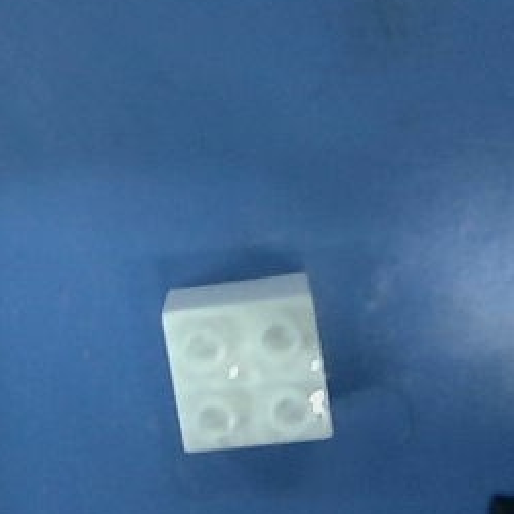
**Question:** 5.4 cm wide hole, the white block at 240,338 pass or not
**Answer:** yes

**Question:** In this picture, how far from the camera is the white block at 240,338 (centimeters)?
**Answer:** 19.7

